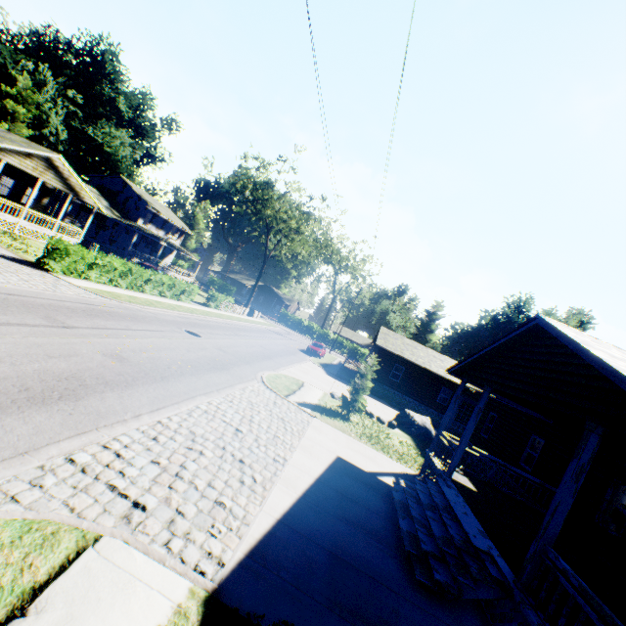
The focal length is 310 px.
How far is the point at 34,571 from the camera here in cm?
346

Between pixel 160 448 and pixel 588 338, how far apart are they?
10.3 m

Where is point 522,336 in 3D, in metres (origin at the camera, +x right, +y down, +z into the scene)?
(6.39, 0.73, 9.53)

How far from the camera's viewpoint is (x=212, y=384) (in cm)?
1195

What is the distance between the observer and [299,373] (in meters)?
22.5

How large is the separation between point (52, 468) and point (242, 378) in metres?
9.77

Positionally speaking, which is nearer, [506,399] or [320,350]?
[506,399]

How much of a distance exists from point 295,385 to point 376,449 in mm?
5847

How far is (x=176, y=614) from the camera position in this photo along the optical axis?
372 centimetres

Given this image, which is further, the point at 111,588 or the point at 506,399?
the point at 506,399

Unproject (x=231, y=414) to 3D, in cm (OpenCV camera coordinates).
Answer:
(-262, 324, 1002)

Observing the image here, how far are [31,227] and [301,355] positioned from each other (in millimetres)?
24941

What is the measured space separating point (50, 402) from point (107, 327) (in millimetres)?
6990

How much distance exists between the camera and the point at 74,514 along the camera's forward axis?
436 centimetres

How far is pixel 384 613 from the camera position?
530 centimetres

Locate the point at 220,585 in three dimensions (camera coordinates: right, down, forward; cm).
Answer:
(-131, 386, 443)

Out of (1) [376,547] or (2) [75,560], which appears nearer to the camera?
(2) [75,560]

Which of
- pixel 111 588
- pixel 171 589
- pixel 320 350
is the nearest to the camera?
pixel 111 588

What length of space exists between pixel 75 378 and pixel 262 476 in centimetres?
530

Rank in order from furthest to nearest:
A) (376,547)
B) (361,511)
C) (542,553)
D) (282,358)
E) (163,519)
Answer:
1. (282,358)
2. (361,511)
3. (376,547)
4. (542,553)
5. (163,519)

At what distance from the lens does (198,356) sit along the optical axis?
579 inches

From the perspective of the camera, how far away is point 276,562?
527cm

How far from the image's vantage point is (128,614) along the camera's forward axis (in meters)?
3.50
